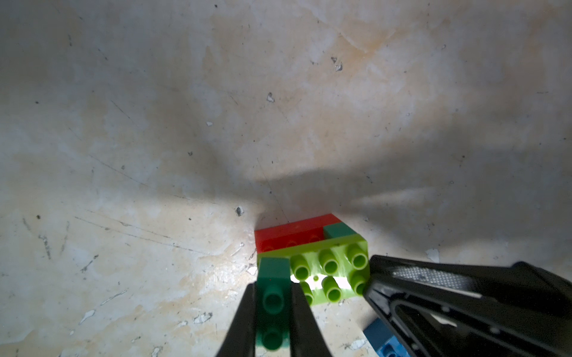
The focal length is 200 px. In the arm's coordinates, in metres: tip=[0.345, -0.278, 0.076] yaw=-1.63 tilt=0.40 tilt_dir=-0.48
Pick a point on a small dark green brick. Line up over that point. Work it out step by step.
Small dark green brick: at (272, 301)
Spot straight below the gripper: (267, 256)
Gap right in the picture ≈ -0.004 m
Gap up in the picture ≈ 0.007 m (measured in the arm's xy plane; from this camera angle, the point appears below the landing spot)
Picture right, in the arm's axes = (cos(yaw), sin(yaw)) = (cos(-1.63), sin(-1.63)) = (-0.059, -0.998)
Picture up, in the arm's axes = (-sin(yaw), cos(yaw)) = (0.998, -0.059)
Move = gap right × picture right + gap up × picture up = -0.004 × (-0.059, -0.998) + 0.007 × (0.998, -0.059) = (0.007, 0.004) m
Goal = tip + move = (0.345, -0.278) + (0.007, 0.004) = (0.352, -0.274) m
Length of the move = √(0.007² + 0.004²) = 0.008 m
Lined up to begin with (within 0.02 m)? 0.008 < 0.02, so yes
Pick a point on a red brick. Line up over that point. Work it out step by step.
Red brick: at (294, 231)
Spot straight below the gripper: (267, 256)
Gap right in the picture ≈ 0.019 m
Gap up in the picture ≈ 0.012 m
Picture right, in the arm's axes = (cos(yaw), sin(yaw)) = (cos(-1.63), sin(-1.63)) = (-0.059, -0.998)
Picture up, in the arm's axes = (-sin(yaw), cos(yaw)) = (0.998, -0.059)
Move = gap right × picture right + gap up × picture up = 0.019 × (-0.059, -0.998) + 0.012 × (0.998, -0.059) = (0.011, -0.020) m
Goal = tip + move = (0.345, -0.278) + (0.011, -0.020) = (0.356, -0.298) m
Length of the move = √(0.011² + (-0.020)²) = 0.023 m
Lined up to begin with (within 0.02 m)? 0.023 ≥ 0.02, so no
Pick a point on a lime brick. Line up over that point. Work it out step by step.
Lime brick: at (328, 268)
Spot straight below the gripper: (267, 256)
Gap right in the picture ≈ 0.031 m
Gap up in the picture ≈ 0.002 m
Picture right, in the arm's axes = (cos(yaw), sin(yaw)) = (cos(-1.63), sin(-1.63)) = (-0.059, -0.998)
Picture up, in the arm's axes = (-sin(yaw), cos(yaw)) = (0.998, -0.059)
Move = gap right × picture right + gap up × picture up = 0.031 × (-0.059, -0.998) + 0.002 × (0.998, -0.059) = (0.000, -0.031) m
Goal = tip + move = (0.345, -0.278) + (0.000, -0.031) = (0.345, -0.309) m
Length of the move = √(0.000² + (-0.031)²) = 0.031 m
Lined up to begin with (within 0.02 m)? 0.031 ≥ 0.02, so no
